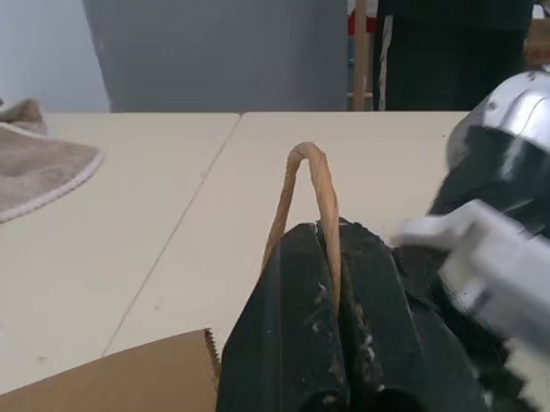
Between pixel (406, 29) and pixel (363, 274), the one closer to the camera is pixel (363, 274).
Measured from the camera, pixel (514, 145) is 21.3 cm away.
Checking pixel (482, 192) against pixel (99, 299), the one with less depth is pixel (482, 192).
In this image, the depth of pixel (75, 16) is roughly 90.4 cm.
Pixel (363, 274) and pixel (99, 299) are 36.8 cm apart.
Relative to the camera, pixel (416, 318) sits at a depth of 6.4 cm.
